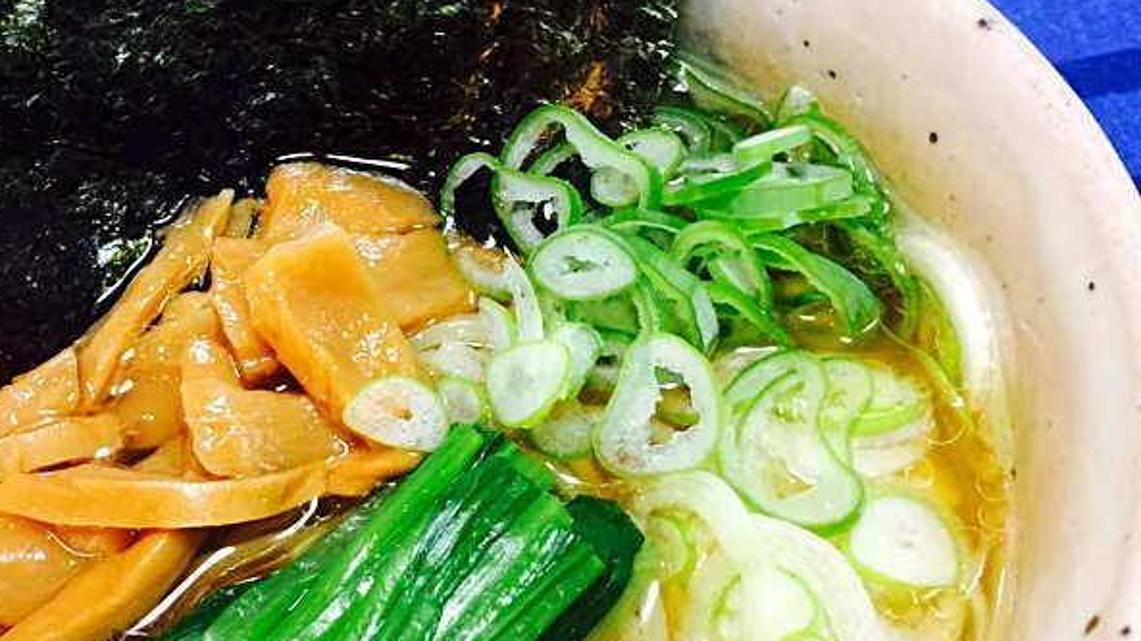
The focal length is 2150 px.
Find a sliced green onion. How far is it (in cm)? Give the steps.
Pixel: (789, 445)
Endpoints: (759, 360), (822, 532)
Span in pixels = √((822 - 759)² + (532 - 360)²) = 183 px
Actual span ≈ 2.3 cm
Depth = focal length · actual span / span in pixels = 2150 · 2.3 / 183 = 27.0 cm
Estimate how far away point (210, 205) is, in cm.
29.6
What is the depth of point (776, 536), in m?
0.26
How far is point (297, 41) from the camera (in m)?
0.29
